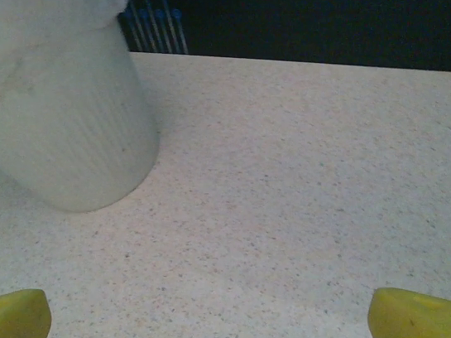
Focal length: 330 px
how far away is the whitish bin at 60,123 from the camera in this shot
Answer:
34.1cm
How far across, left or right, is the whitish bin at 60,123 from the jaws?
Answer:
left 15.3cm
